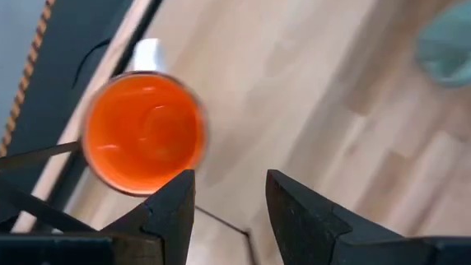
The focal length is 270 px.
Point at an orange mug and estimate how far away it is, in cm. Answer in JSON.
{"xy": [132, 133], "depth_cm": 20.4}
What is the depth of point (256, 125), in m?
0.282
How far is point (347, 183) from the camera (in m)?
0.329
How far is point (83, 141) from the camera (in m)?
0.180
